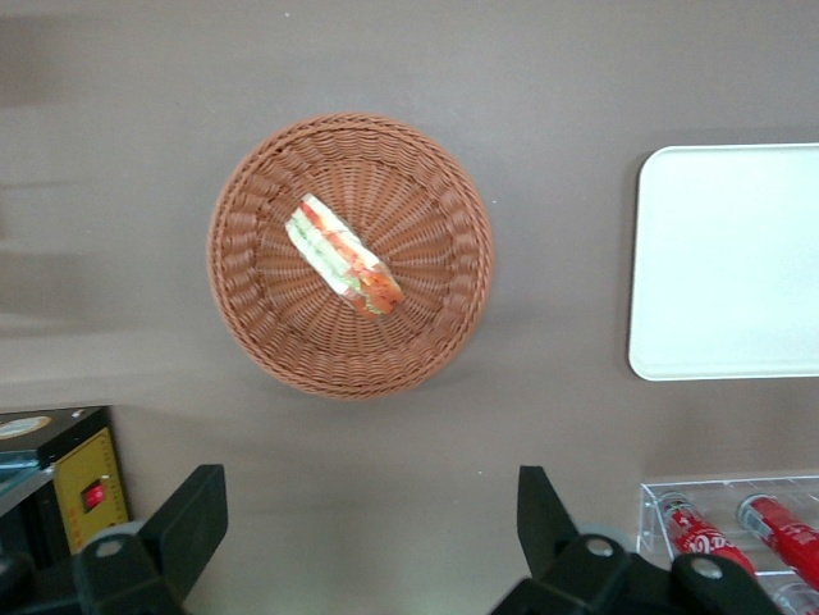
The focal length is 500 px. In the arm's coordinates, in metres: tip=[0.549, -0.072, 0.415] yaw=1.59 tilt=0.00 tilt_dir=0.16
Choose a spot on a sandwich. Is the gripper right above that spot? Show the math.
Sandwich: pixel (343, 256)
Going straight down, the gripper lands at: (400, 300)
Gap right in the image ≈ -0.048 m
Gap up in the image ≈ 0.055 m
Image right, in the arm's axes = (cos(yaw), sin(yaw)) = (cos(1.59), sin(1.59)) = (-0.019, 1.000)
Image up, in the arm's axes = (-sin(yaw), cos(yaw)) = (-1.000, -0.019)
Move = gap right × image right + gap up × image up = -0.048 × (-0.019, 1.000) + 0.055 × (-1.000, -0.019) = (-0.054, -0.049) m
Target = tip + move = (0.549, -0.072) + (-0.054, -0.049) = (0.495, -0.121) m
Distance to move = √((-0.054)² + (-0.049)²) = 0.073 m
Lined up (within 0.02 m)? 0.073 ≥ 0.02, so no
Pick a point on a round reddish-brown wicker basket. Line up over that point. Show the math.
Round reddish-brown wicker basket: pixel (256, 345)
Going straight down, the gripper lands at: (400, 300)
Gap right in the image ≈ -0.151 m
Gap up in the image ≈ -0.039 m
Image right, in the arm's axes = (cos(yaw), sin(yaw)) = (cos(1.59), sin(1.59)) = (-0.019, 1.000)
Image up, in the arm's axes = (-sin(yaw), cos(yaw)) = (-1.000, -0.019)
Move = gap right × image right + gap up × image up = -0.151 × (-0.019, 1.000) + (-0.039) × (-1.000, -0.019) = (0.042, -0.150) m
Target = tip + move = (0.549, -0.072) + (0.042, -0.150) = (0.591, -0.222) m
Distance to move = √(0.042² + (-0.150)²) = 0.156 m
Lined up before moving (within 0.02 m)? 0.156 ≥ 0.02, so no
